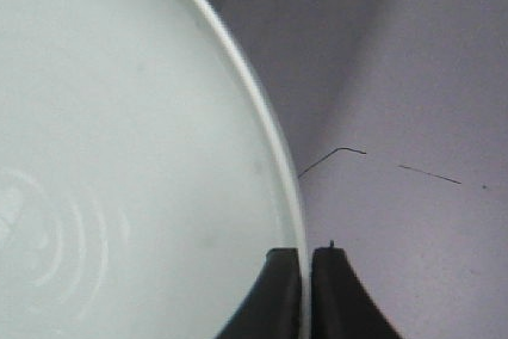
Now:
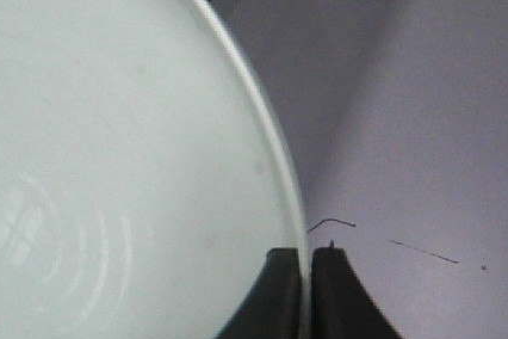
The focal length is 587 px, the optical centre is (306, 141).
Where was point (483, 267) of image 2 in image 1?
[484, 187]
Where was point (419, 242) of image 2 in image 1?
[424, 167]
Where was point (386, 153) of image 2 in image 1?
[393, 90]
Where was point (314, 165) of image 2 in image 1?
[326, 101]
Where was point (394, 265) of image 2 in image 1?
[402, 186]
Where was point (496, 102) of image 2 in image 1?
[495, 45]
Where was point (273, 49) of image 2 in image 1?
[285, 1]
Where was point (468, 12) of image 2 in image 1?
out of view
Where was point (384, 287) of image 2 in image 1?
[393, 204]
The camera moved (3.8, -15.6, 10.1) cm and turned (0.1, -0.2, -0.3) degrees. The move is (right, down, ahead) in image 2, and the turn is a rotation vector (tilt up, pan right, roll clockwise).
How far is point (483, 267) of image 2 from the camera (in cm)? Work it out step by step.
Match in image 1: (484, 187)
Lens distortion: small
Without the rotation = (484, 187) rotated by (-0.1, 0.2, 0.3) degrees = (486, 189)
Shift in y = 189 − 267 = -78 px
Pixels from centre = 189 − 141 = 48 px
Depth = (focal length × move down − pixels from centre × move ahead) ÷ shift = (587 × (-15.6) − 48 × 10.1) ÷ (-78) = (-9157.2 − 484.8) ÷ (-78) = -9642 ÷ (-78) = 123.6 cm
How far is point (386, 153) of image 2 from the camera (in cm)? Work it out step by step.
Match in image 1: (393, 90)
Lens distortion: small
Without the rotation = (393, 90) rotated by (-0.1, 0.2, 0.3) degrees = (395, 91)
Shift in y = 91 − 153 = -62 px
Pixels from centre = 91 − 141 = -50 px
Depth = (focal length × move down − pixels from centre × move ahead) ÷ shift = (587 × (-15.6) − (-50) × 10.1) ÷ (-62) = (-9157.2 − (-505)) ÷ (-62) = -8652.2 ÷ (-62) = 139.6 cm
